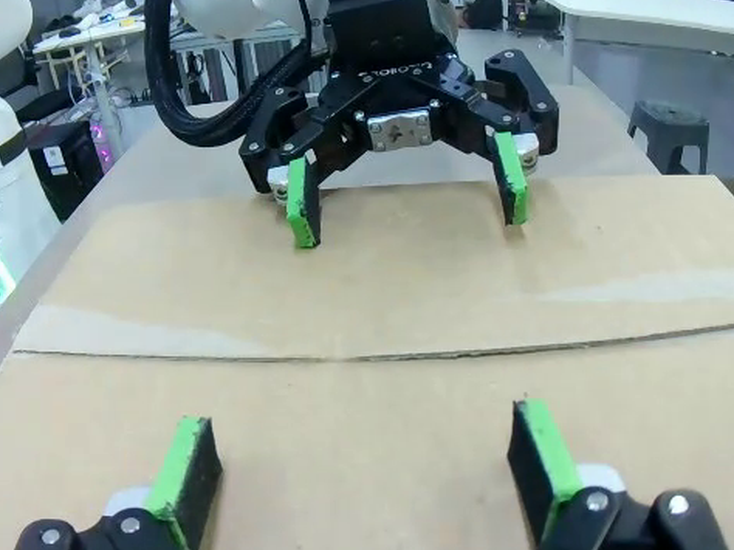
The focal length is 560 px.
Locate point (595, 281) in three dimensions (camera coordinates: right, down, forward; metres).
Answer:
(0.091, 0.003, 0.211)

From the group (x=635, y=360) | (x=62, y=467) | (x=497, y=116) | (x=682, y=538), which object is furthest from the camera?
(x=497, y=116)

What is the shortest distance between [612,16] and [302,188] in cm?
129.4

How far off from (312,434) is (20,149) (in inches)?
23.61

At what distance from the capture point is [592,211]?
0.824ft

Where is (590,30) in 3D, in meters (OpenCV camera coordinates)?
(0.575, -0.614, 1.252)

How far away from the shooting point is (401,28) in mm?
260

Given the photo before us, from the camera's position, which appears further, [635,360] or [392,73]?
[392,73]

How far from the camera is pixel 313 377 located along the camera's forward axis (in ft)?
0.605

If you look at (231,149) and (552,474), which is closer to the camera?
(552,474)

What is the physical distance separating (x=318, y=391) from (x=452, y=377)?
44 mm

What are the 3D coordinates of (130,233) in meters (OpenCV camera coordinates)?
(-0.118, -0.021, 0.262)

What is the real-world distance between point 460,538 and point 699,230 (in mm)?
193

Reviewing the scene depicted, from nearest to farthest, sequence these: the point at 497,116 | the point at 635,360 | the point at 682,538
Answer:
the point at 682,538
the point at 635,360
the point at 497,116

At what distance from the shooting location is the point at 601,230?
0.238 m

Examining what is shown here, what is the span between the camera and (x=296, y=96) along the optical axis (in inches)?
10.93

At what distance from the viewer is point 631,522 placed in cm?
8.7

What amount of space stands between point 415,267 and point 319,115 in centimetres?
8.9

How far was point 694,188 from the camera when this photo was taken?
0.263m

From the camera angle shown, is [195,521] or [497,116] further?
[497,116]

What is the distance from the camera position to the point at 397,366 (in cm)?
18.6

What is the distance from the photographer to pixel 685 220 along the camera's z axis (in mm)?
241

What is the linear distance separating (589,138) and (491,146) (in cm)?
37.9
